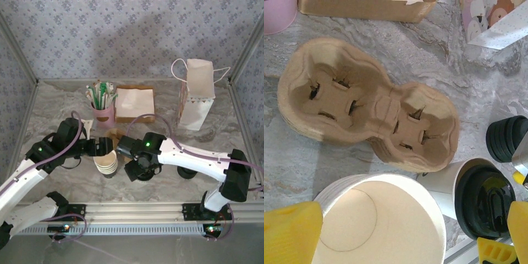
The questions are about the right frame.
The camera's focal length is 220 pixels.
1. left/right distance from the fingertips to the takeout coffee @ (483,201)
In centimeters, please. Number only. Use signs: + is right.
7.7
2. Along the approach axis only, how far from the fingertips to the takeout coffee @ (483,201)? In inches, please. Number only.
4.5
